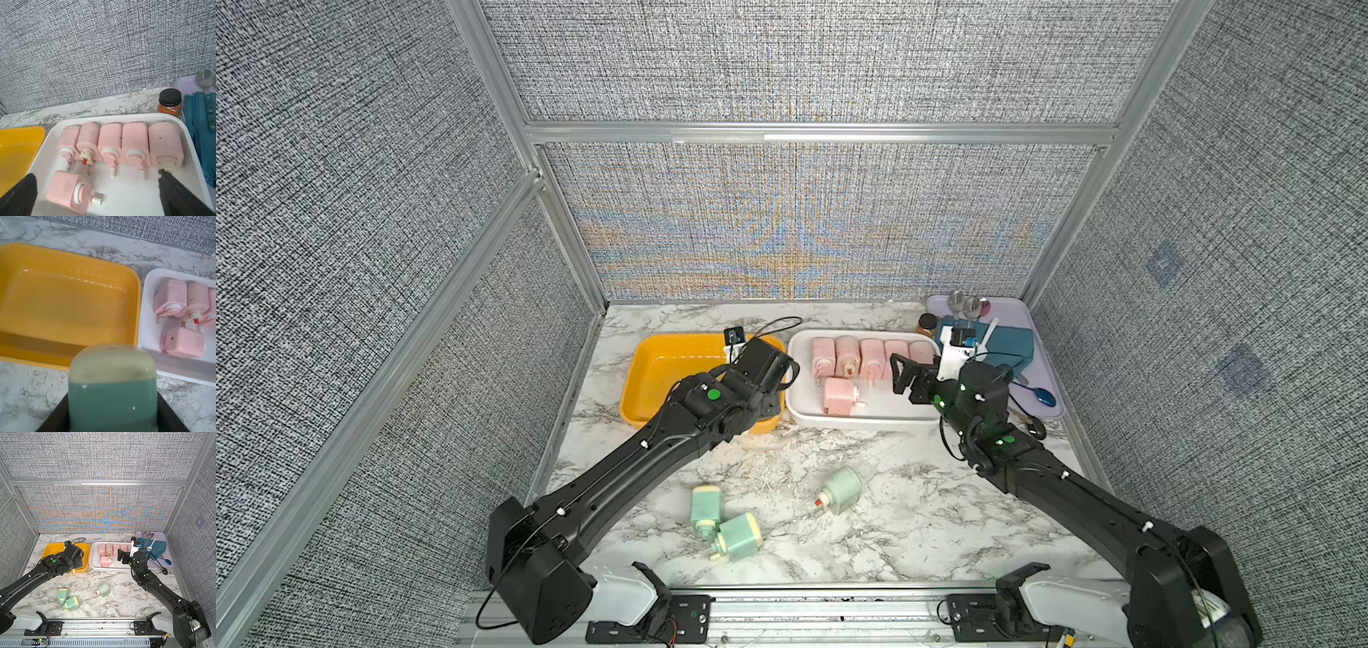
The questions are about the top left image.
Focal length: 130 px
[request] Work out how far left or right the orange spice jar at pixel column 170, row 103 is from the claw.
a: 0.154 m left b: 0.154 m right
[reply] b
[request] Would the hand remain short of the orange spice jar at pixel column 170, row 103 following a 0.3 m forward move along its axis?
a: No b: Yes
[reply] a
